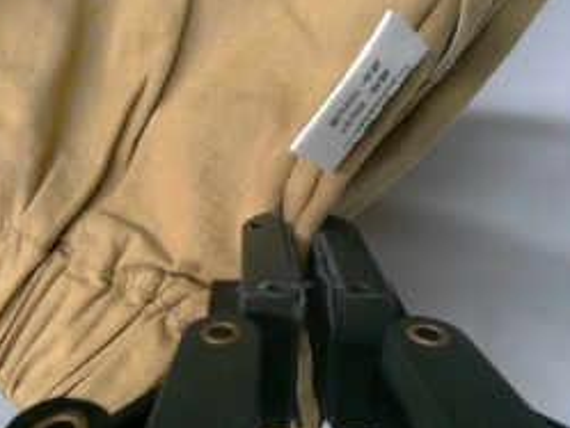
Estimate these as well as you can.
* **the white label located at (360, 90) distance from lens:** 8 cm
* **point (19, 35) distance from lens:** 14 cm
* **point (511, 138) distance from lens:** 21 cm
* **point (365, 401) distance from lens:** 8 cm
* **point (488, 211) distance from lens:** 20 cm
